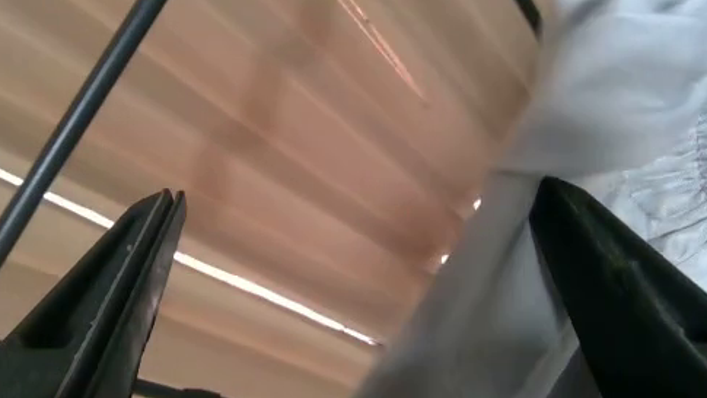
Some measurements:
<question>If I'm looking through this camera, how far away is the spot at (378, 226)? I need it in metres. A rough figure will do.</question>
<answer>Around 1.03 m</answer>
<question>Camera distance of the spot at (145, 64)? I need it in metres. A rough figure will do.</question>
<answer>Around 0.67 m</answer>
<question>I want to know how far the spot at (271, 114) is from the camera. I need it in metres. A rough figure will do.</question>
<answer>Around 0.81 m</answer>
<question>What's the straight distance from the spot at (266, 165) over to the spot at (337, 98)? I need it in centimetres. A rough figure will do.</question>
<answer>Around 18 cm</answer>
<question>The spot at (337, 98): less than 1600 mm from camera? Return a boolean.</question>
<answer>True</answer>
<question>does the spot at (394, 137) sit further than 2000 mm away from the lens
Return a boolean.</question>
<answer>False</answer>
